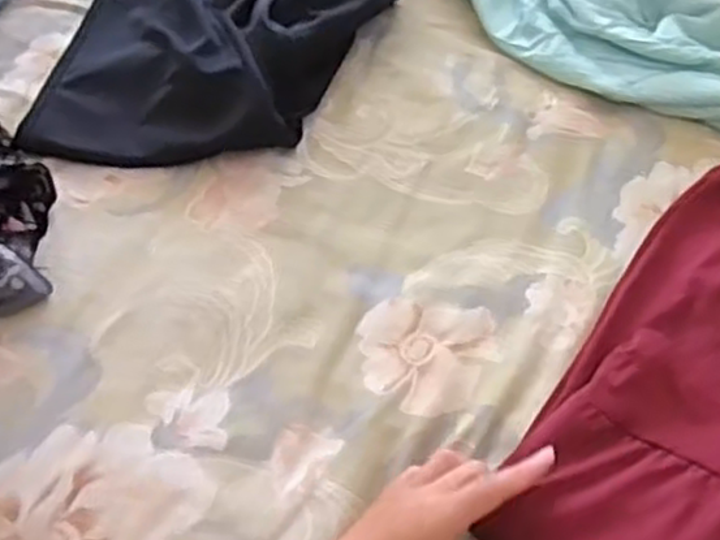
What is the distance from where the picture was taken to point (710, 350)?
655 millimetres

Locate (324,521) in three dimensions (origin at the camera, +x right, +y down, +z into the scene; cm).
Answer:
(-2.0, 16.0, 61.0)

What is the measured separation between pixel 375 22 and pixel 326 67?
114 millimetres

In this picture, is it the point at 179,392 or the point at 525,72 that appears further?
the point at 525,72

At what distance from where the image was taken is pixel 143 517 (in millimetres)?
621

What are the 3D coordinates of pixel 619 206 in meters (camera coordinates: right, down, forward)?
(0.226, -0.056, 0.774)

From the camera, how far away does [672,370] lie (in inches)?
25.42

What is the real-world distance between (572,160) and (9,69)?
1.820 ft

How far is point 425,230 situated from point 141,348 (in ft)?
0.791

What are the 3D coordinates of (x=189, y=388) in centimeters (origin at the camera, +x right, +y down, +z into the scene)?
(-11.9, 8.3, 68.4)

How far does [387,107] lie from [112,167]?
9.99 inches

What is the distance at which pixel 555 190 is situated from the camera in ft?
2.592

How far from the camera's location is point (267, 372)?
0.688m

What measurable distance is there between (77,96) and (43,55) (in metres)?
0.081

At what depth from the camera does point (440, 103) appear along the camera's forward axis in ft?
2.840

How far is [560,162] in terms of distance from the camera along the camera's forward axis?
0.811 metres

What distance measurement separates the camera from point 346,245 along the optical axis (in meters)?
0.766

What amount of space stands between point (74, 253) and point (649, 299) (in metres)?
0.456

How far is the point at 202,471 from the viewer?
63.8 centimetres
